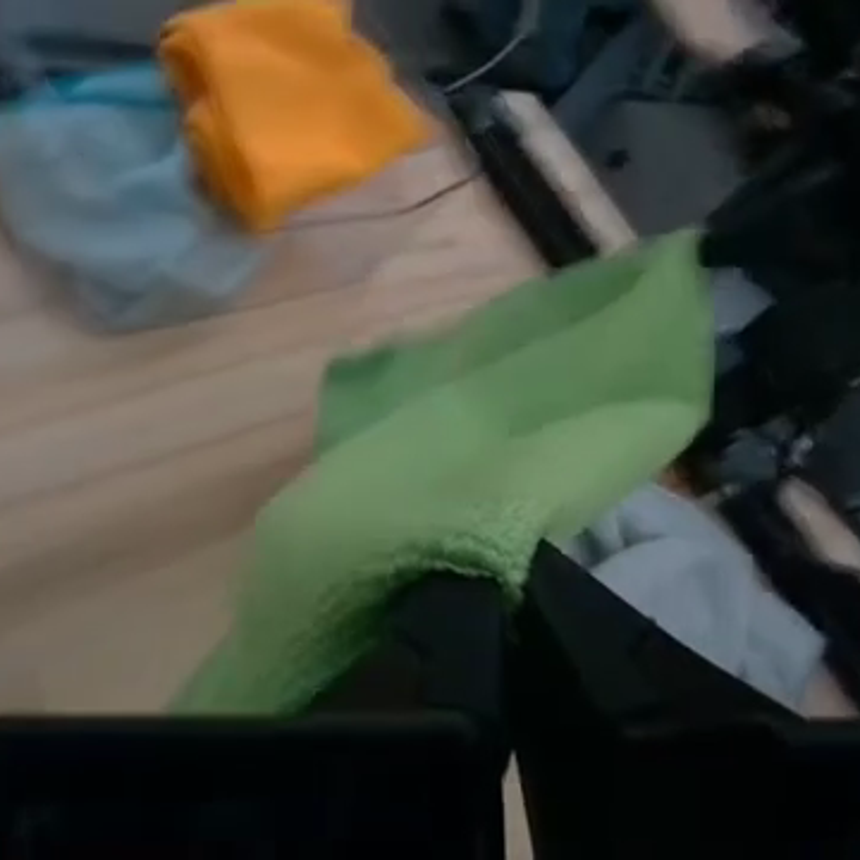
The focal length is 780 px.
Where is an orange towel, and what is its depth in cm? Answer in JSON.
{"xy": [302, 118], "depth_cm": 46.6}
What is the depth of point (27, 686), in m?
0.300
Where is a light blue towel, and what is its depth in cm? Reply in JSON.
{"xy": [84, 166], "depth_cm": 40.2}
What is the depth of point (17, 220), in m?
0.386
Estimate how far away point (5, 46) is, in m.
0.430
